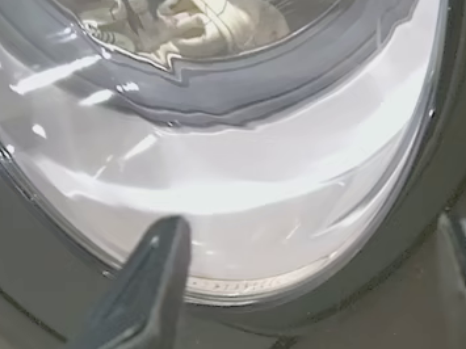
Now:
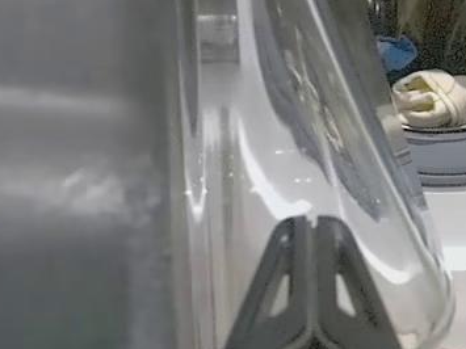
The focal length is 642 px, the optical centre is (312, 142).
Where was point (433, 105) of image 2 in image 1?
[204, 29]
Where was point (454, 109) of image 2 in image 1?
[229, 33]
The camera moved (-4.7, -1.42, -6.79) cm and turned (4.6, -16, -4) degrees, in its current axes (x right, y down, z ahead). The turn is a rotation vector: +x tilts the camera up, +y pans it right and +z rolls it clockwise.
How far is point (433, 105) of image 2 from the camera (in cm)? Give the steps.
Match in image 1: (204, 29)
Lens distortion: small
Corrected for the turn = (204, 29) rotated by (-4.6, 16, 4) degrees = (391, 81)
Parallax in x = 391 - 433 = -42 px
Pixels from centre = 391 - 312 = 79 px
Depth = (focal length · move right - pixels from centre · move ahead) / parallax = (642 · (-4.7) - 79 · (-6.79)) / (-42) = (-3017.4 - (-536.41)) / (-42) = -2480.99 / (-42) = 59.1 cm
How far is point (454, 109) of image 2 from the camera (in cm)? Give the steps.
Match in image 1: (229, 33)
Lens distortion: small
Corrected for the turn = (229, 33) rotated by (-4.6, 16, 4) degrees = (415, 86)
Parallax in x = 415 - 454 = -39 px
Pixels from centre = 415 - 312 = 103 px
Depth = (focal length · move right - pixels from centre · move ahead) / parallax = (642 · (-4.7) - 103 · (-6.79)) / (-39) = (-3017.4 - (-699.37)) / (-39) = -2318.03 / (-39) = 59.4 cm
